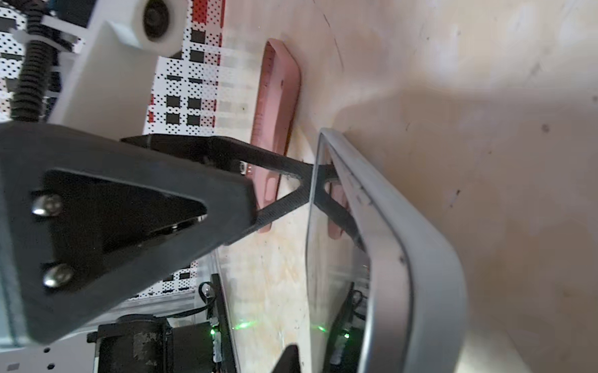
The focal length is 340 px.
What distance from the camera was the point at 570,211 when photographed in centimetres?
7.3

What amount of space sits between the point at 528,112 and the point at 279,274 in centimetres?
23.9

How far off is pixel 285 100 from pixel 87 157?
152 millimetres

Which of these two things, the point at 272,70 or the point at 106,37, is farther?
the point at 272,70

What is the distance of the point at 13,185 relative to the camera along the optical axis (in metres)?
0.118

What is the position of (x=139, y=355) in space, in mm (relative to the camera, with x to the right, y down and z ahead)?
(-177, 181, 430)

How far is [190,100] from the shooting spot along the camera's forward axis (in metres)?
0.648

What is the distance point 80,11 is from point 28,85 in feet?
0.126

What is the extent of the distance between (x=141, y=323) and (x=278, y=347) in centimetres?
23.0

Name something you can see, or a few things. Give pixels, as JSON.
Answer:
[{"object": "phone", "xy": [395, 312]}]

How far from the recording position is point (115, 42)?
17.4 cm

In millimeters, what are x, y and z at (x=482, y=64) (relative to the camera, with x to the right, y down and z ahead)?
(56, -35, 95)

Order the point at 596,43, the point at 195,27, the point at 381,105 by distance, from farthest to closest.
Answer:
the point at 195,27, the point at 381,105, the point at 596,43

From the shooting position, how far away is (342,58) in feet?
0.597

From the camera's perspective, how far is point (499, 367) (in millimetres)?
97

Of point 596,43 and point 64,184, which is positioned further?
point 64,184

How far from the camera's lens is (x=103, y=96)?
181 mm

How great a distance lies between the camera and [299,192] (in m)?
0.209
